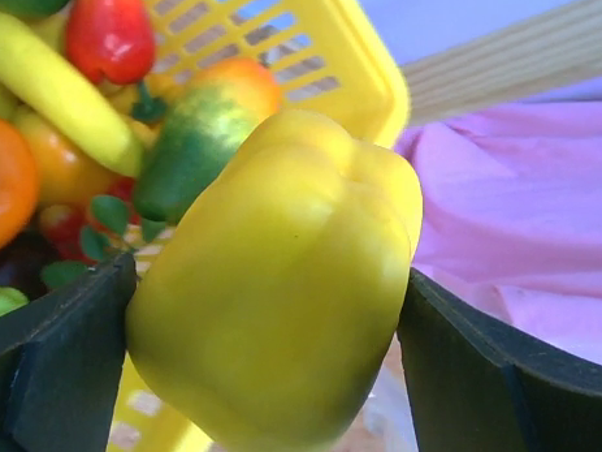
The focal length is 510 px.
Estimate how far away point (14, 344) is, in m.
0.081
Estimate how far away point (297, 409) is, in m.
0.117
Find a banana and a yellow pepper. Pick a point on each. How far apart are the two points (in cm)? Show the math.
Banana: pixel (3, 44), depth ~ 29.4 cm
Yellow pepper: pixel (263, 315), depth ~ 11.5 cm
Offset across the image ~ 19.4 cm
Depth offset = 29.4 - 11.5 = 17.9 cm
Straight-line distance = sqrt(offset across the image**2 + depth offset**2) = sqrt(19.4**2 + 17.9**2) = 26.4 cm
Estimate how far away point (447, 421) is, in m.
0.100
